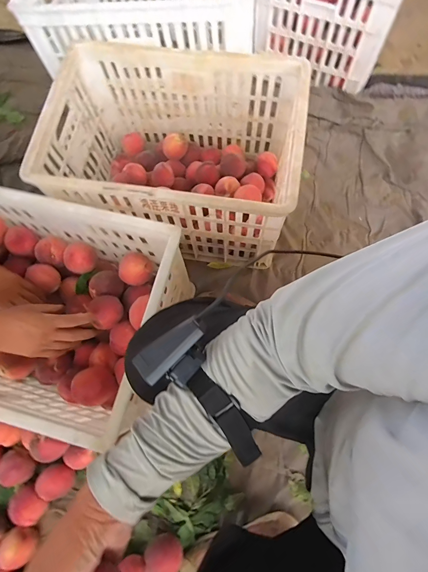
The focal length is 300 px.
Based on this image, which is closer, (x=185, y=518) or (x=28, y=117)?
(x=185, y=518)

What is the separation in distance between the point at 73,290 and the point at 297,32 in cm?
86.1

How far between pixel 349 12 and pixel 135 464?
38.61 inches

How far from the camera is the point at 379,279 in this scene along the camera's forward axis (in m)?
0.16

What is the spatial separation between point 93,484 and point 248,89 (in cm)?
75.0

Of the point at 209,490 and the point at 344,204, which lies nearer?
the point at 209,490

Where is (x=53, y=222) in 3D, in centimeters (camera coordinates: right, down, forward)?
(-32.6, -12.8, 61.8)

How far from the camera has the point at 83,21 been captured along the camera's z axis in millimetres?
641

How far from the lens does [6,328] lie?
46.2 centimetres

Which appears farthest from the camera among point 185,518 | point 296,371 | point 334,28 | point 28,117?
point 28,117

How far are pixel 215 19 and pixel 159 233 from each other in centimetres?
45.7

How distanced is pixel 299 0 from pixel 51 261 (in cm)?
84.2

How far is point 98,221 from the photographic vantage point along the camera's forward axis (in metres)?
0.54

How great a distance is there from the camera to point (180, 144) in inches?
30.58

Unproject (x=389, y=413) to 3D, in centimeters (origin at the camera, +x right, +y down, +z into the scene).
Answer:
(11.1, 8.1, 19.2)

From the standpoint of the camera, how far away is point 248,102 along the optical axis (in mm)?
695

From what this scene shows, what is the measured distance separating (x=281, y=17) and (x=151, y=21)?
0.36 meters

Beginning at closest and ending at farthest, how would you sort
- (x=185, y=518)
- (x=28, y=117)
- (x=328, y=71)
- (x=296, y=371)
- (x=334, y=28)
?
(x=296, y=371), (x=185, y=518), (x=334, y=28), (x=328, y=71), (x=28, y=117)

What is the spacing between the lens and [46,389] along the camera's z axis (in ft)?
2.17

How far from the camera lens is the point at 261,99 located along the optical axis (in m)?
0.69

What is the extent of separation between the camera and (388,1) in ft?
2.16

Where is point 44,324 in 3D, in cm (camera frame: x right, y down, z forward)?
(-27.3, 6.2, 49.1)

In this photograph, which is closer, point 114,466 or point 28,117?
point 114,466
